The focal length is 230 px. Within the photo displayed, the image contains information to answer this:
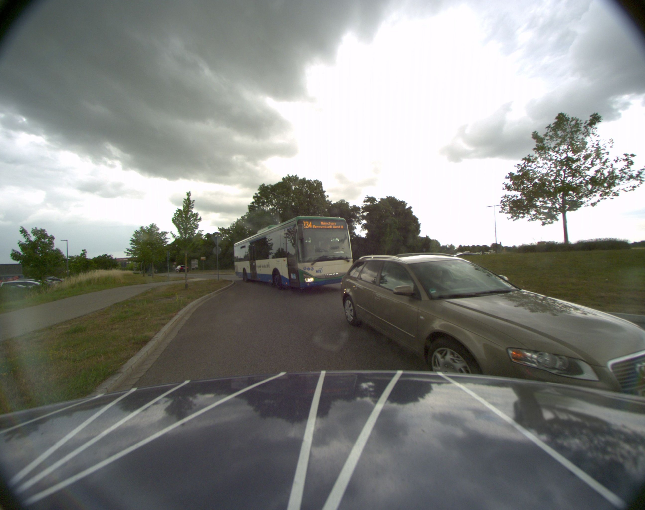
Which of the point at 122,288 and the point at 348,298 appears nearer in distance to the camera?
the point at 348,298

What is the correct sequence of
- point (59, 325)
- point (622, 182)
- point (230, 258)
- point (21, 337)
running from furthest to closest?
point (230, 258), point (622, 182), point (59, 325), point (21, 337)

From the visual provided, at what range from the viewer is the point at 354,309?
429cm

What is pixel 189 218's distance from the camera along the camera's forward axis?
1202 centimetres

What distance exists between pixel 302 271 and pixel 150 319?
466 centimetres

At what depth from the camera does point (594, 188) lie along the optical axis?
11189 mm

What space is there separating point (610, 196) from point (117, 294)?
26.1 m

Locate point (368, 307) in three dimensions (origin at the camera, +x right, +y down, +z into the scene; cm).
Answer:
(72, 82, 371)

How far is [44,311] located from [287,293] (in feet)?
29.4

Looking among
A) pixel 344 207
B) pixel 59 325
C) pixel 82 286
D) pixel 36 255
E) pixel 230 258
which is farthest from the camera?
pixel 230 258

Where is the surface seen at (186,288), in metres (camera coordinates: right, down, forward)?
(-8.27, 1.88, 13.63)

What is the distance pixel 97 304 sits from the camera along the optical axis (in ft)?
30.5

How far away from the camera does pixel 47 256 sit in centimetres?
2041

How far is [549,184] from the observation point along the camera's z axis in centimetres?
1266

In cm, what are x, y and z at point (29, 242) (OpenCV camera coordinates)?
(-2622, -129, 2019)

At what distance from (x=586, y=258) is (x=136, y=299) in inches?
768

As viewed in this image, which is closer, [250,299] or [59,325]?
[59,325]

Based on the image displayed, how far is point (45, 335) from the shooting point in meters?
5.25

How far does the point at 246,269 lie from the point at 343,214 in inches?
1213

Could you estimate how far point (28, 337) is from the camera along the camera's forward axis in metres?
5.20

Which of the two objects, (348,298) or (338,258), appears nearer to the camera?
(348,298)

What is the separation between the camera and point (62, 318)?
23.3 feet

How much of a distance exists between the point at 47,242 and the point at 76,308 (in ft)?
66.8
